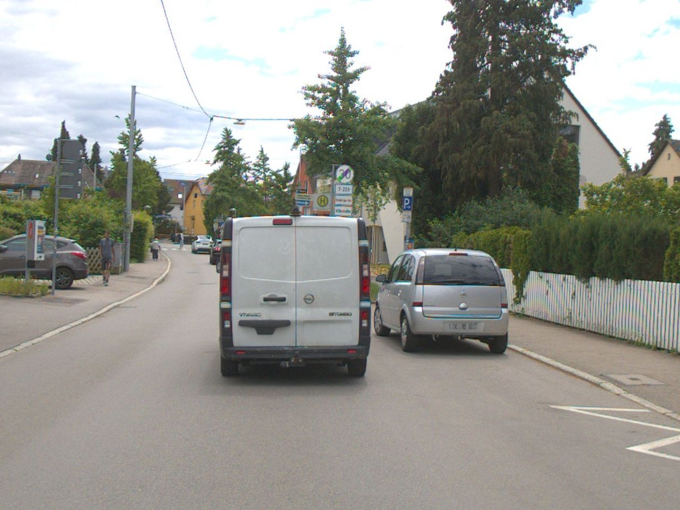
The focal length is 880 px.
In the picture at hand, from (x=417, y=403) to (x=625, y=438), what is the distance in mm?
2231

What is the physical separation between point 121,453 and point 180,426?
1071mm

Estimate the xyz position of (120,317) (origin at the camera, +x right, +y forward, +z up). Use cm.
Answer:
(-518, 2059, -140)

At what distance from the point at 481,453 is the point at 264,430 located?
6.35ft

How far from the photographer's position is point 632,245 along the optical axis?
1567 centimetres

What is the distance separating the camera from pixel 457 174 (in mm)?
32414

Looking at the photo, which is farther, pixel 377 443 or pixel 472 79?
pixel 472 79

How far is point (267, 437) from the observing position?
24.4ft

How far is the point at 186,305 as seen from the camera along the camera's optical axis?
24.2 meters

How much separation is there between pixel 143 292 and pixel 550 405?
22.9 meters

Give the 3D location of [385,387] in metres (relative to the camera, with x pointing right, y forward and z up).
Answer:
(0.52, 10.25, -1.46)

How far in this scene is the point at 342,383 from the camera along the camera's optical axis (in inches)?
413

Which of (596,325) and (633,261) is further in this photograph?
(596,325)

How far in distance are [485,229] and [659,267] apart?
1327 centimetres

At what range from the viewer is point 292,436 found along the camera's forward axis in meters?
7.47

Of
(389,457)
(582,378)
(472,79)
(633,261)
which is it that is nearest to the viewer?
(389,457)

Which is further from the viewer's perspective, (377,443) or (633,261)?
(633,261)

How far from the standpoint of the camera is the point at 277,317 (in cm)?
1007

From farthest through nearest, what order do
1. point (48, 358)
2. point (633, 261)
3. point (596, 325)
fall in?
1. point (596, 325)
2. point (633, 261)
3. point (48, 358)

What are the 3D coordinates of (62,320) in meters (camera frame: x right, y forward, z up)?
(-5.88, 18.46, -1.31)

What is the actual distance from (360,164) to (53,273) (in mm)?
10750

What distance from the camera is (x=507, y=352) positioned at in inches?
562

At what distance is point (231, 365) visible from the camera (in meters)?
10.5
